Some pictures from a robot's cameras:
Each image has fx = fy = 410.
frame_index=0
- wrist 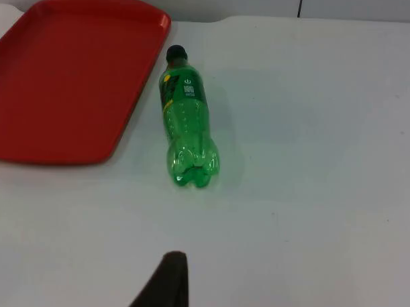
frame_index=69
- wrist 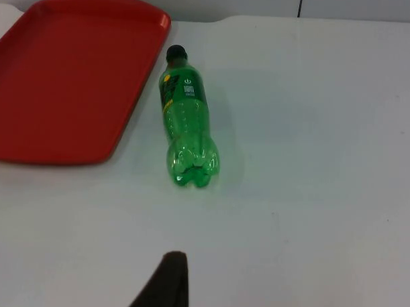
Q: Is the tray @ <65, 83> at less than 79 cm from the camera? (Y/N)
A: Y
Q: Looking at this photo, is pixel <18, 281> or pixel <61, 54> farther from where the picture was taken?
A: Farther: pixel <61, 54>
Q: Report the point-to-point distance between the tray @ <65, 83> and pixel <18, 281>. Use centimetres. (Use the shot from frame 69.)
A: Roughly 31.0 cm in a straight line.
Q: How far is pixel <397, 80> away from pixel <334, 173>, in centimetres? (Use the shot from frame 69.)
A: About 21.7 cm apart.
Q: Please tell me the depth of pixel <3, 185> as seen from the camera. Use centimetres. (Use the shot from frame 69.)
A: It's roughly 49.3 cm from the lens.
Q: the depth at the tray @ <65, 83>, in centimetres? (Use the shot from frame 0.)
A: It's roughly 61.5 cm from the lens.
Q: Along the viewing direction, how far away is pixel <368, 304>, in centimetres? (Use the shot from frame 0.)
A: It's roughly 38.9 cm from the lens.
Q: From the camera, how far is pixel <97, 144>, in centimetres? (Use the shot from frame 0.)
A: 53.1 cm, roughly.
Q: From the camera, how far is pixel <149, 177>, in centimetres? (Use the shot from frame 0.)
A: It's roughly 49.7 cm from the lens.
